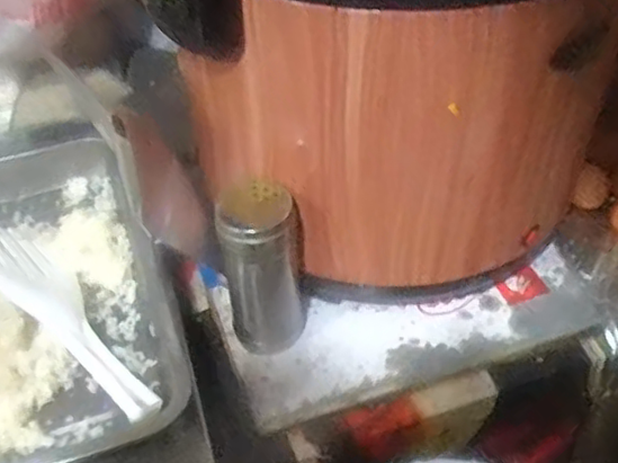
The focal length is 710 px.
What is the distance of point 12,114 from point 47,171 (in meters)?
0.178

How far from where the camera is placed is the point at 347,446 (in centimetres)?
59.5

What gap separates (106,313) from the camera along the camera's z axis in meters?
0.641

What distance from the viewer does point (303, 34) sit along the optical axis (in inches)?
18.52

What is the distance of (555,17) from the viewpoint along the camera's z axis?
47.9 centimetres

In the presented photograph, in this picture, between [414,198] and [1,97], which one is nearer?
[414,198]

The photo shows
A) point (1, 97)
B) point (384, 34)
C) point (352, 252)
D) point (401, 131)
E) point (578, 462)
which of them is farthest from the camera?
point (1, 97)

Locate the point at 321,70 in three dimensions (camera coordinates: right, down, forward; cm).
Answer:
(0.8, -11.0, 49.1)

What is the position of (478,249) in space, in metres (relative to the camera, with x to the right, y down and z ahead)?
(0.145, 0.015, 0.608)

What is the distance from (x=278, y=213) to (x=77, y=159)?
0.299m

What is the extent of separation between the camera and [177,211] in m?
0.675

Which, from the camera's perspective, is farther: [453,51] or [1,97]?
[1,97]

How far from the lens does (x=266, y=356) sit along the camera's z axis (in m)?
0.641

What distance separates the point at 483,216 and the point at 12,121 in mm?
616

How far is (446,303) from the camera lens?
675mm

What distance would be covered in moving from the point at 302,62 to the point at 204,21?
79 millimetres

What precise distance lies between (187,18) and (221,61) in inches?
1.75

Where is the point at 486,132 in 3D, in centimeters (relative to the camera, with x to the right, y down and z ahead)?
(13.0, -7.2, 52.4)

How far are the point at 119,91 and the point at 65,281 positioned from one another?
0.316 meters

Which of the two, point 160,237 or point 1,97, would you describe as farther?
point 1,97

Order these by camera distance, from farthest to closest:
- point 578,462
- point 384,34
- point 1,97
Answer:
point 1,97, point 578,462, point 384,34

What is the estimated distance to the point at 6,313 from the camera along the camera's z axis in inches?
23.30

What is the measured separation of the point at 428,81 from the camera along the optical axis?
484mm
